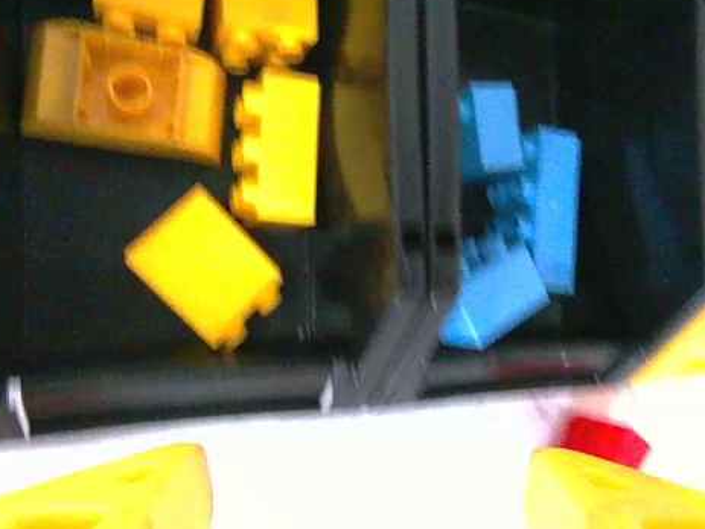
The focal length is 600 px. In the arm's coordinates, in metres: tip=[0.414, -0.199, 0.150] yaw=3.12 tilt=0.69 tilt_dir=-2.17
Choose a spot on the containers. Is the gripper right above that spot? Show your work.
Containers: at (404, 310)
Spot straight below the gripper: (240, 398)
Error right in the picture ≈ 0.037 m
Error up in the picture ≈ 0.028 m
Picture right, in the arm's axes = (cos(yaw), sin(yaw)) = (cos(3.12), sin(3.12)) = (-1.000, 0.022)
Picture up, in the arm's axes = (-sin(yaw), cos(yaw)) = (-0.022, -1.000)
Move = error right × picture right + error up × picture up = 0.037 × (-1.000, 0.022) + 0.028 × (-0.022, -1.000) = (-0.038, -0.027) m
Target = tip + move = (0.414, -0.199) + (-0.038, -0.027) = (0.376, -0.226) m
Length of the move = √((-0.038)² + (-0.027)²) = 0.047 m
Lined up (within 0.02 m)? 0.047 ≥ 0.02, so no
